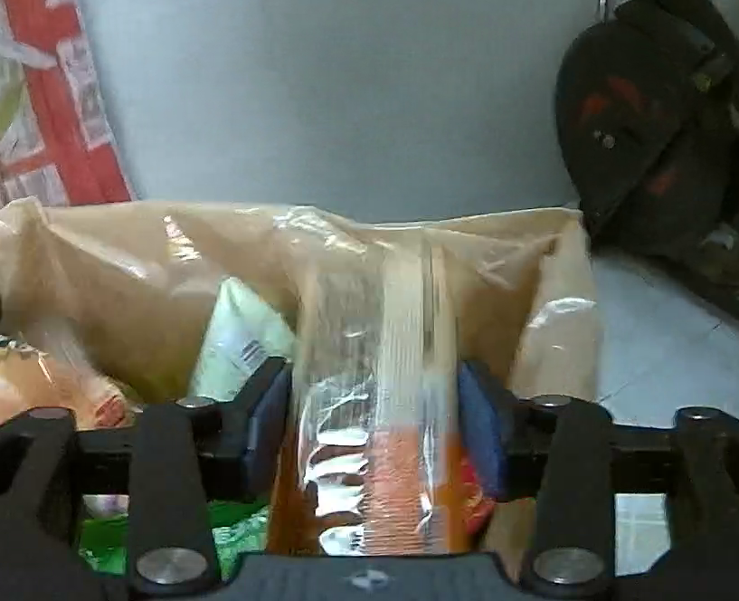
The snack bar seen at x=374, y=377 sits 0.130 meters from the camera.
The camera sees the spot at x=152, y=264 at a depth of 0.309 meters.
Of the spot at x=25, y=128 and the spot at x=356, y=148, the one nearer the lens is the spot at x=25, y=128.
The real-world distance between the spot at x=25, y=128 and the snack bar seen at x=374, y=377 is approximately 0.736 meters.
distance from the spot at x=434, y=101 to the spot at x=152, y=264 is roughly 1.134 meters
From the lens, the spot at x=50, y=297 is about 0.343 meters away.
The spot at x=401, y=117 lies at roughly 1.333 meters from the camera.
From where the picture was taken, the spot at x=434, y=101 is about 1.346 meters away.
